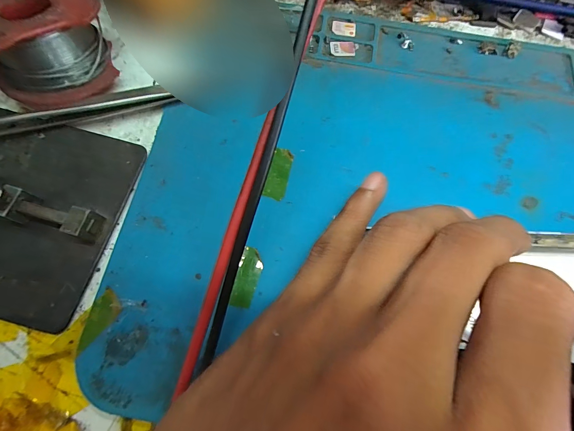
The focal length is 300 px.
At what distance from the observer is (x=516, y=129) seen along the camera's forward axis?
0.463ft

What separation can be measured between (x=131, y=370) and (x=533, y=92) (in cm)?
21.5

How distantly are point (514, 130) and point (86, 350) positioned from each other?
0.20m

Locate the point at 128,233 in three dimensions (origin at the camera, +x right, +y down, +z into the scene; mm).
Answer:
(-64, 7, 120)

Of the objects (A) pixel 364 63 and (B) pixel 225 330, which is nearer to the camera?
(B) pixel 225 330

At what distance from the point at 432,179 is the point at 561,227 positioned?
0.06 m

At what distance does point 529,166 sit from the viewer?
13.6cm

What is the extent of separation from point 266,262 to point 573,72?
18.4 centimetres

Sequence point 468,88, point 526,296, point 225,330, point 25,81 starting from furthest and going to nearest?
point 468,88, point 25,81, point 225,330, point 526,296

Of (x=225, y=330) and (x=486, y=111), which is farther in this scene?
(x=486, y=111)

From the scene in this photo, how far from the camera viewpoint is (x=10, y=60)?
0.381ft

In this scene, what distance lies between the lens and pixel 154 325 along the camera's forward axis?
0.11m

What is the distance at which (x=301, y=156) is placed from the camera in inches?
5.23

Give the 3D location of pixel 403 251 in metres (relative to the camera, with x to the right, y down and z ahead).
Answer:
(0.031, 0.010, 0.079)

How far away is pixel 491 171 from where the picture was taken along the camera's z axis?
135 millimetres

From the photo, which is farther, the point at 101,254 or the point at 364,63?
the point at 364,63

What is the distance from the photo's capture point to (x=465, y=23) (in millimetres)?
164

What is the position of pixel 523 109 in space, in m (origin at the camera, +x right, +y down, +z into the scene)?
(0.115, -0.052, 0.144)

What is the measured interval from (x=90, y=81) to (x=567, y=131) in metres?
0.22

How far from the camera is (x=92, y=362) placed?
4.08 inches

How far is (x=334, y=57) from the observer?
0.493 ft

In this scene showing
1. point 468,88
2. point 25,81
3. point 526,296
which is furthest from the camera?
point 468,88

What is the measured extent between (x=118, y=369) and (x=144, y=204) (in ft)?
0.20
